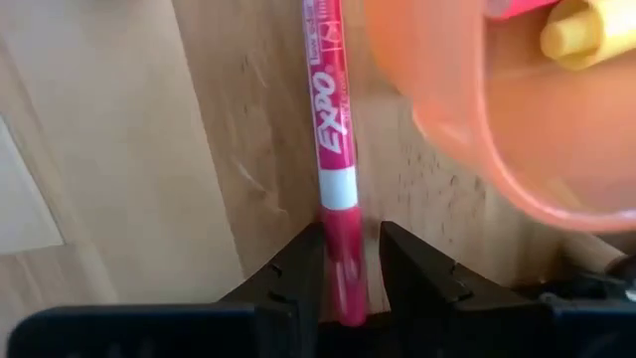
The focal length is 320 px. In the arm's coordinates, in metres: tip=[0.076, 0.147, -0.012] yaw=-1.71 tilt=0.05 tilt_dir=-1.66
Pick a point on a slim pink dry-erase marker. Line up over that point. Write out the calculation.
Slim pink dry-erase marker: at (352, 312)
Going straight down, the gripper lands at: (355, 233)
Error right in the image ~ -0.002 m
Error up in the image ~ -0.022 m
Image right, in the arm's axes = (cos(yaw), sin(yaw)) = (cos(-1.71), sin(-1.71)) = (-0.139, -0.990)
Image up, in the arm's axes = (-sin(yaw), cos(yaw)) = (0.990, -0.139)
Move = error right * image right + error up * image up = -0.002 * (-0.139, -0.990) + (-0.022) * (0.990, -0.139) = (-0.022, 0.005) m
New position = tip + move = (0.076, 0.147) + (-0.022, 0.005) = (0.054, 0.152) m
Length of the move = sqrt((-0.022)**2 + 0.005**2) = 0.023 m
Already lined up (within 0.02 m)? 0.023 >= 0.02, so no
